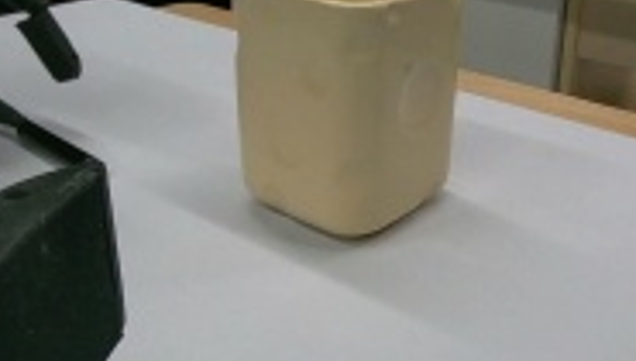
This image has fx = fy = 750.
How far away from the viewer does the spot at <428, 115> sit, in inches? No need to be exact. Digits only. 13
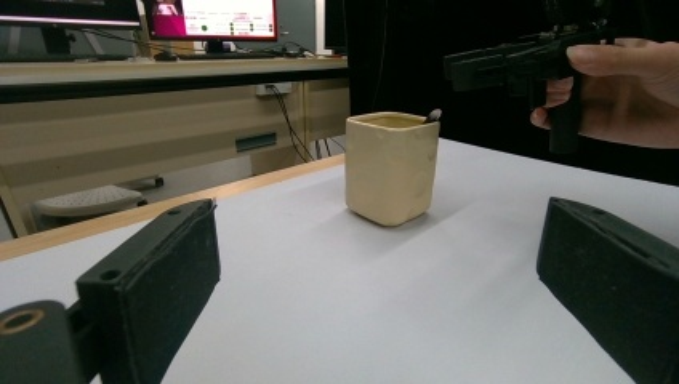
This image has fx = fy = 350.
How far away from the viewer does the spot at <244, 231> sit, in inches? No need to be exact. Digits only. 15
